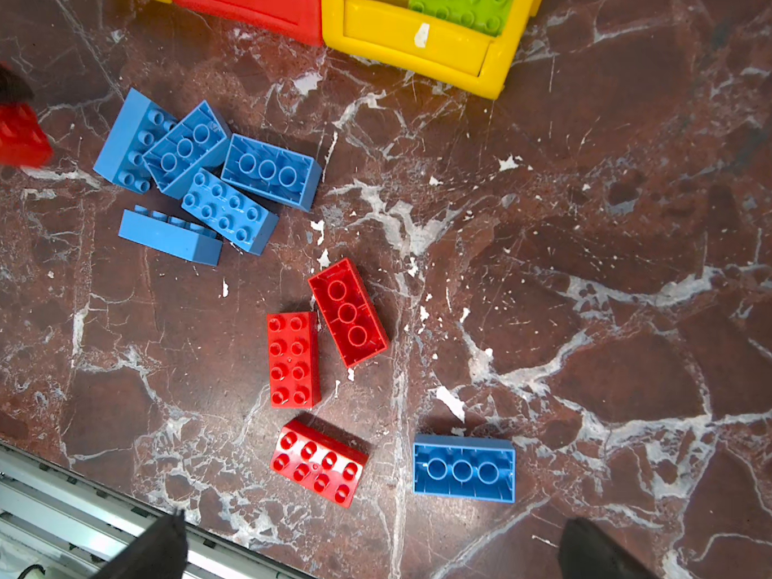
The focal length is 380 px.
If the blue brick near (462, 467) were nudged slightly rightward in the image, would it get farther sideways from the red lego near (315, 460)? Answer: yes
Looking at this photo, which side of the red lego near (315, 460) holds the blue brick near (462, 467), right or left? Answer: right
